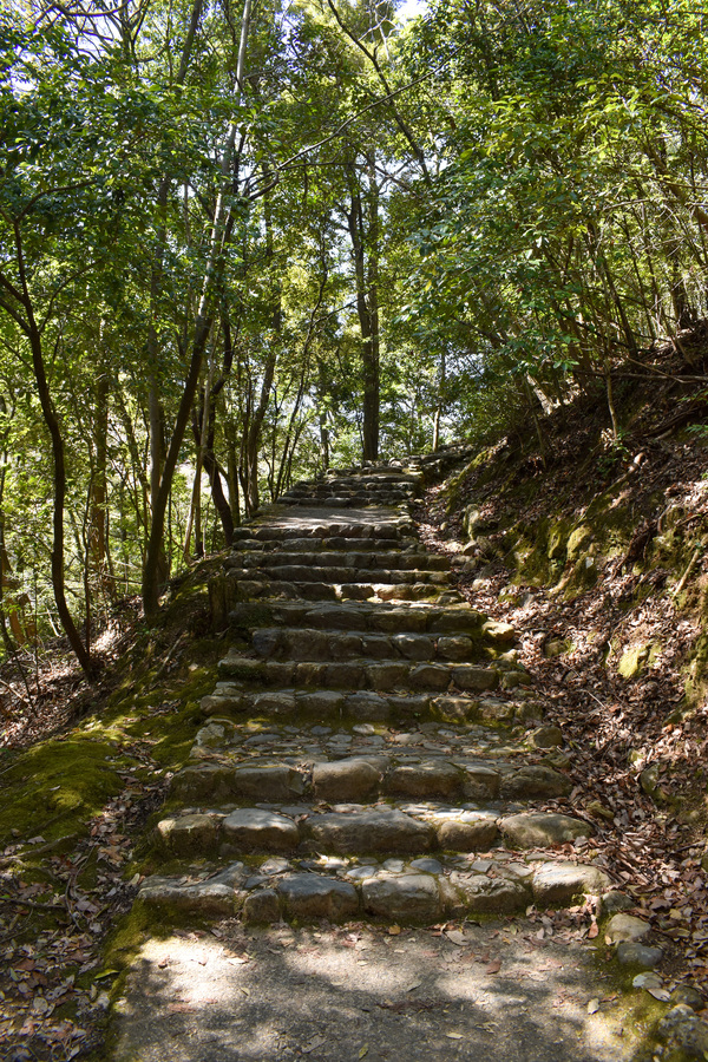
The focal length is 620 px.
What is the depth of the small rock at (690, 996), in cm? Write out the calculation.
Endpoints: (670, 993), (704, 1007)
Physical size ≈ 13.0 cm
Apparent size = √((704 - 670)² + (1007 - 993)²) = 37 px
Distance = focal length · physical size / apparent size = 620 · 13.0 / 37 = 217.8 cm
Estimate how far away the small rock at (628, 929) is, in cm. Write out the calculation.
Endpoints: (605, 927), (651, 927)
Physical size ≈ 18.9 cm
Apparent size = 651 - 605 = 46 px
Distance = focal length · physical size / apparent size = 620 · 18.9 / 46 = 254.7 cm
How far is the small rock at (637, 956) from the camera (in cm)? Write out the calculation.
Endpoints: (616, 950), (663, 956)
Physical size ≈ 18.5 cm
Apparent size = √((663 - 616)² + (956 - 950)²) = 47 px
Distance = focal length · physical size / apparent size = 620 · 18.5 / 47 = 244.0 cm
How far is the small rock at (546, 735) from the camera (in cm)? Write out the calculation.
Endpoints: (526, 740), (562, 735)
Physical size ≈ 23.7 cm
Apparent size = √((562 - 526)² + (740 - 735)²) = 36 px
Distance = focal length · physical size / apparent size = 620 · 23.7 / 36 = 408.2 cm
